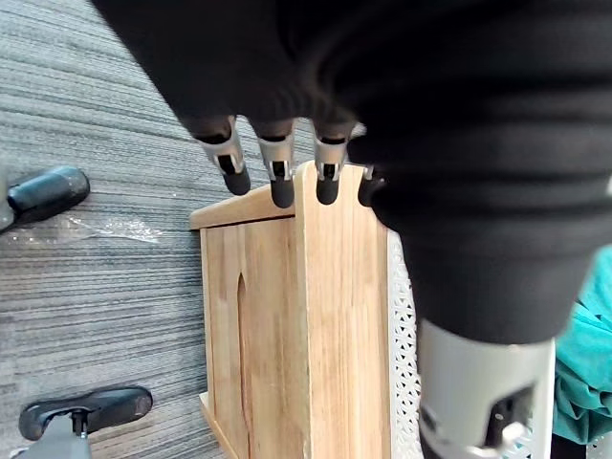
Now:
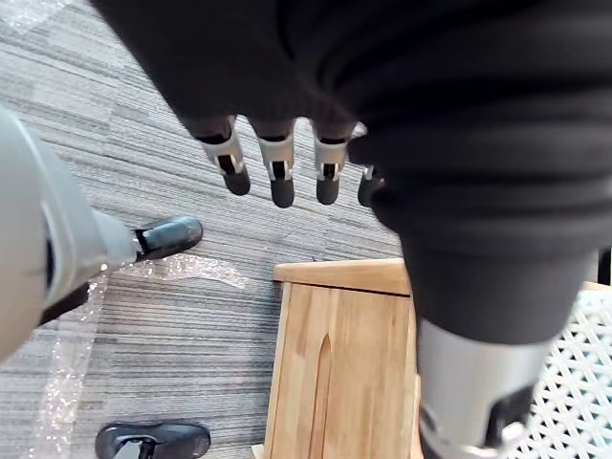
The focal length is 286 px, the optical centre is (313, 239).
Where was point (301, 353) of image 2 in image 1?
[223, 297]
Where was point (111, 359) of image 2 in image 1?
[13, 338]
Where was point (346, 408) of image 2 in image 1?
[262, 339]
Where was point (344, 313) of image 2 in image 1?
[251, 247]
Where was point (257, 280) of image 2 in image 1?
[172, 232]
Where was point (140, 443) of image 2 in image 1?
[69, 415]
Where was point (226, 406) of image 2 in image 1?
[163, 364]
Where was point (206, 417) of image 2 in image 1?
[142, 378]
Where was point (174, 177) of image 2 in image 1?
[36, 118]
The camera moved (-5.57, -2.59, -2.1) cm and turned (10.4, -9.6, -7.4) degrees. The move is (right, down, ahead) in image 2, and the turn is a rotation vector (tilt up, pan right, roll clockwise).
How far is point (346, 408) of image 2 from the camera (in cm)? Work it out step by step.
Match in image 1: (262, 339)
Lens distortion: small
With the camera's turn undone = (262, 339) rotated by (-10.4, 9.6, 7.4) degrees = (292, 394)
Disparity in x = 292 - 346 = -54 px
Pixels from centre = 292 - 313 = -21 px
Depth = (focal length × move right - pixels from centre × move ahead) / disparity = (286 × (-5.57) - (-21) × (-2.1)) / (-54) = (-1593.02 - 44.1) / (-54) = -1637.12 / (-54) = 30.3 cm
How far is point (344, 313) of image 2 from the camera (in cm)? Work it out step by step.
Match in image 1: (251, 247)
Lens distortion: small
With the camera's turn undone = (251, 247) rotated by (-10.4, 9.6, 7.4) degrees = (295, 294)
Disparity in x = 295 - 344 = -49 px
Pixels from centre = 295 - 313 = -18 px
Depth = (focal length × move right - pixels from centre × move ahead) / disparity = (286 × (-5.57) - (-18) × (-2.1)) / (-49) = (-1593.02 - 37.8) / (-49) = -1630.82 / (-49) = 33.3 cm
